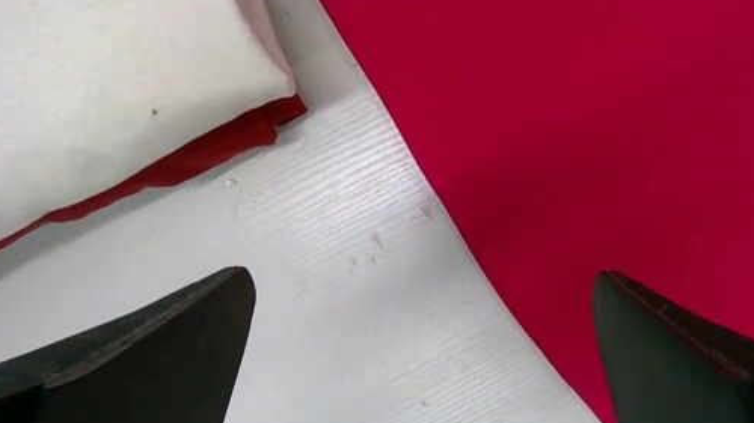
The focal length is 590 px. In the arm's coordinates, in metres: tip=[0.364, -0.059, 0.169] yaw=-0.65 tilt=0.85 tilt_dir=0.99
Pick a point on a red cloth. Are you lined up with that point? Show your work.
Red cloth: pixel (249, 130)
Spot straight below the gripper: (454, 235)
Gap right in the picture ≈ -0.094 m
Gap up in the picture ≈ 0.051 m
Picture right, in the arm's axes = (cos(yaw), sin(yaw)) = (cos(-0.65), sin(-0.65)) = (0.796, -0.605)
Picture up, in the arm's axes = (-sin(yaw), cos(yaw)) = (0.605, 0.796)
Move = gap right × picture right + gap up × picture up = -0.094 × (0.796, -0.605) + 0.051 × (0.605, 0.796) = (-0.044, 0.097) m
Goal = tip + move = (0.364, -0.059) + (-0.044, 0.097) = (0.320, 0.038) m
Distance to move = √((-0.044)² + 0.097²) = 0.107 m
Lined up (within 0.02 m)? 0.107 ≥ 0.02, so no
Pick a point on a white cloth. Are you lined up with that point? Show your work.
White cloth: pixel (119, 30)
Spot straight below the gripper: (454, 235)
Gap right in the picture ≈ -0.122 m
Gap up in the picture ≈ 0.083 m
Picture right, in the arm's axes = (cos(yaw), sin(yaw)) = (cos(-0.65), sin(-0.65)) = (0.796, -0.605)
Picture up, in the arm's axes = (-sin(yaw), cos(yaw)) = (0.605, 0.796)
Move = gap right × picture right + gap up × picture up = -0.122 × (0.796, -0.605) + 0.083 × (0.605, 0.796) = (-0.047, 0.140) m
Goal = tip + move = (0.364, -0.059) + (-0.047, 0.140) = (0.317, 0.081) m
Distance to move = √((-0.047)² + 0.140²) = 0.148 m
Lined up (within 0.02 m)? 0.148 ≥ 0.02, so no
